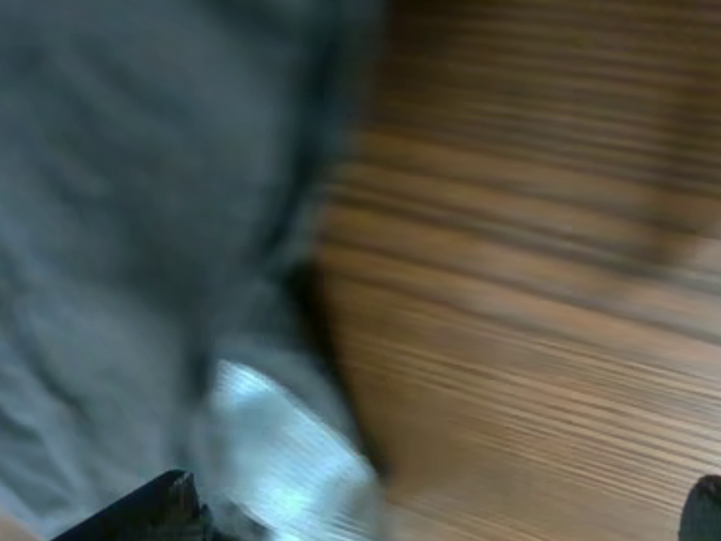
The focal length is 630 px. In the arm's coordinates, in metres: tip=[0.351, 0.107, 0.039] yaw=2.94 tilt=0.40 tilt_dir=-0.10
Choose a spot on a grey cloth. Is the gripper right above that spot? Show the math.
Grey cloth: at (92, 80)
Spot straight below the gripper: (532, 341)
Gap right in the image ≈ -0.097 m
Gap up in the image ≈ 0.050 m
Image right, in the arm's axes = (cos(yaw), sin(yaw)) = (cos(2.94), sin(2.94)) = (-0.980, 0.200)
Image up, in the arm's axes = (-sin(yaw), cos(yaw)) = (-0.200, -0.980)
Move = gap right × image right + gap up × image up = -0.097 × (-0.980, 0.200) + 0.050 × (-0.200, -0.980) = (0.085, -0.068) m
New position = tip + move = (0.351, 0.107) + (0.085, -0.068) = (0.436, 0.039) m
Distance to move = √(0.085² + (-0.068)²) = 0.109 m
Lined up (within 0.02 m)? 0.109 ≥ 0.02, so no
